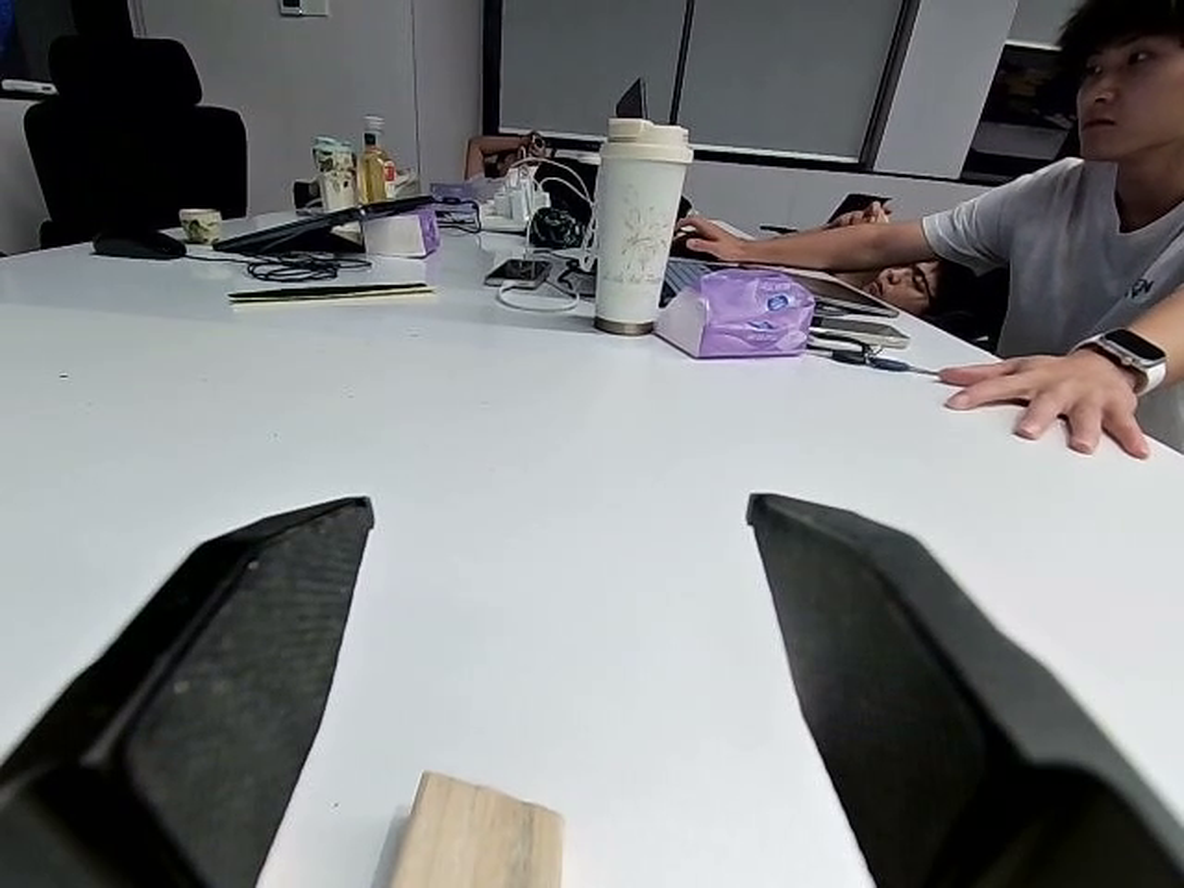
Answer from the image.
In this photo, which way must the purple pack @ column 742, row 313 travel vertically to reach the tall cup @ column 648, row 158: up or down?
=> up
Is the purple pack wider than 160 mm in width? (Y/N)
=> N
